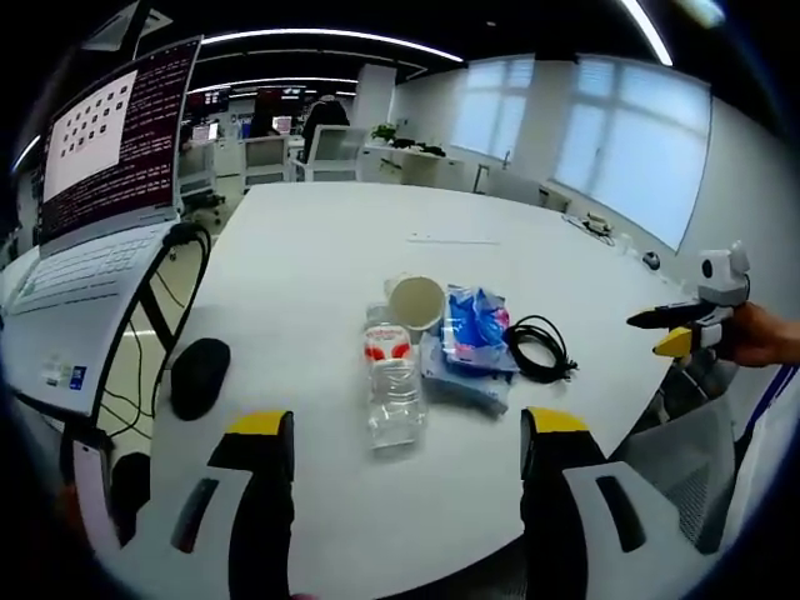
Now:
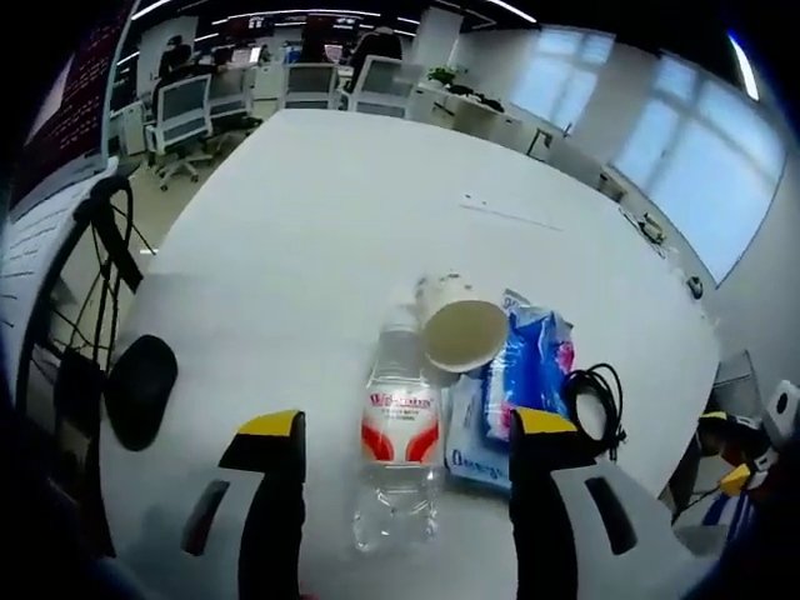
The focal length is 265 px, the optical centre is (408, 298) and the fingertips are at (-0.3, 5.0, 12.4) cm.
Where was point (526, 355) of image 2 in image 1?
[468, 319]
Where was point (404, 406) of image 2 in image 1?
[386, 333]
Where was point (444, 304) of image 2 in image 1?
[398, 283]
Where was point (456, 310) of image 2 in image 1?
[407, 285]
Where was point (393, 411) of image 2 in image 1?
[379, 337]
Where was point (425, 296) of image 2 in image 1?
[389, 287]
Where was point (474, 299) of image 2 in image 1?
[417, 277]
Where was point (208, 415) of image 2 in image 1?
[253, 388]
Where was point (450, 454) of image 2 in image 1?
[425, 372]
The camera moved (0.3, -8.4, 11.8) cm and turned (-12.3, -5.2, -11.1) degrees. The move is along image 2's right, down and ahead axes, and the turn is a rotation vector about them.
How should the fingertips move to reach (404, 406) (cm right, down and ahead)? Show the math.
Match in image 1: (386, 333)
Lens distortion: small
With the camera's turn undone = (386, 333) rotated by (12.3, 5.2, 11.1) degrees = (409, 274)
Parallax in y = 274 - 406 = -132 px
Pixels from centre = 274 - 298 = -24 px
Depth = (focal length * move down - pixels from centre * move ahead) / parallax = (265 * (-8.4) - (-24) * 11.8) / (-132) = (-2226 - (-283.2)) / (-132) = -1942.8 / (-132) = 14.7 cm
Right of the camera: about -0.2 cm
Down from the camera: about 6.4 cm
From the fingertips = (right, down, depth) - fingertips = (-0.2, 6.4, 14.7) - (-0.3, 5.0, 12.4) = (0.1, 1.4, 2.3) cm
Would the fingertips close on that exact spot? no
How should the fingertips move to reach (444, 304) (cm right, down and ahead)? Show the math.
Match in image 1: (398, 283)
Lens distortion: small
With the camera's turn undone = (398, 283) rotated by (12.3, 5.2, 11.1) degrees = (431, 225)
Parallax in y = 225 - 304 = -79 px
Pixels from centre = 225 - 298 = -73 px
Depth = (focal length * move down - pixels from centre * move ahead) / parallax = (265 * (-8.4) - (-73) * 11.8) / (-79) = (-2226 - (-861.4)) / (-79) = -1364.6 / (-79) = 17.3 cm
Right of the camera = (x - centre x) * depth / focal length = (444 - 408) * 17.3 / 265 = 2.4 cm
Down from the camera = (y - centre y) * depth / focal length = (304 - 298) * 17.3 / 265 = 0.4 cm
From the fingertips = (right, down, depth) - fingertips = (2.4, 0.4, 17.3) - (-0.3, 5.0, 12.4) = (2.7, -4.6, 4.9) cm
Would the fingertips close on that exact spot? no
